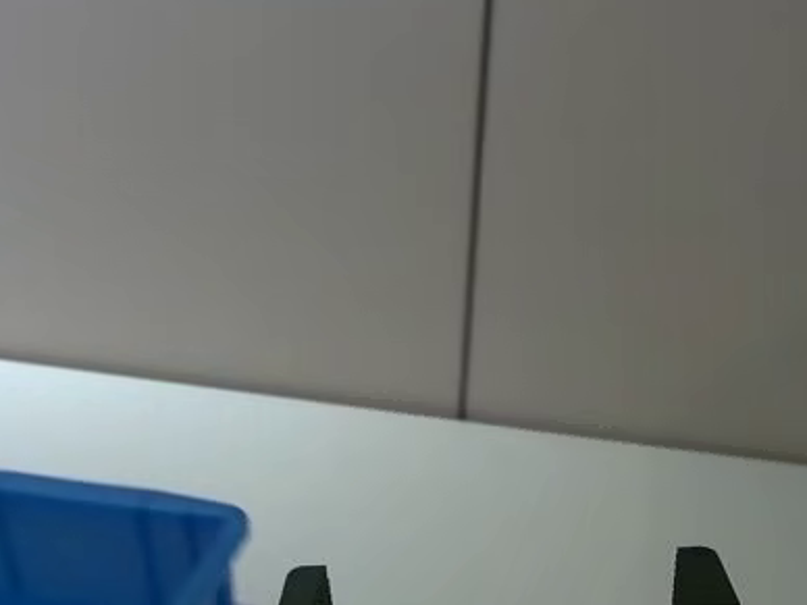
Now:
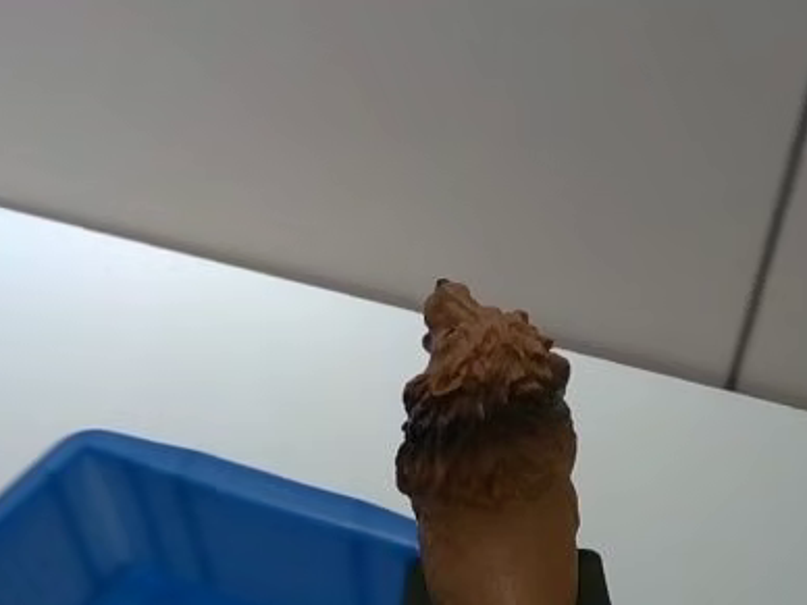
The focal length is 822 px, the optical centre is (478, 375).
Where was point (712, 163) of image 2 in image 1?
[415, 242]
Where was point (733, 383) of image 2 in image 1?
[463, 413]
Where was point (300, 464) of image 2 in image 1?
hidden
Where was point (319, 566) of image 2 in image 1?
[113, 549]
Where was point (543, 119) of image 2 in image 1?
[286, 219]
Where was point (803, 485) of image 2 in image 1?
[511, 476]
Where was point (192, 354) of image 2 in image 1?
out of view
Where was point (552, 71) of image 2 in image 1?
[288, 182]
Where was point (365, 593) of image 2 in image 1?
[152, 566]
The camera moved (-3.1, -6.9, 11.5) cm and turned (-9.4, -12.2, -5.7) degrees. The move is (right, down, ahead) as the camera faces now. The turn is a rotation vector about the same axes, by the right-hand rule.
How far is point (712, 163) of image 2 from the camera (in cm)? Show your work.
In image 1: (415, 242)
Lens distortion: small
With the camera's turn undone = (415, 242) rotated by (9.4, 12.2, 5.7) degrees = (613, 99)
Shift in x = 613 - 712 = -99 px
Pixels from centre = 613 - 478 = 135 px
Depth = (focal length * move right - pixels from centre * move ahead) / shift = (822 * (-3.1) - 135 * 11.5) / (-99) = (-2548.2 - 1552.5) / (-99) = -4100.7 / (-99) = 41.4 cm
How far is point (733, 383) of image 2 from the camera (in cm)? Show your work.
In image 1: (463, 413)
Lens distortion: small
With the camera's turn undone = (463, 413) rotated by (9.4, 12.2, 5.7) degrees = (644, 284)
Shift in y = 284 - 383 = -99 px
Pixels from centre = 284 - 375 = -91 px
Depth = (focal length * move down - pixels from centre * move ahead) / shift = (822 * (-6.9) - (-91) * 11.5) / (-99) = (-5671.8 - (-1046.5)) / (-99) = -4625.3 / (-99) = 46.7 cm
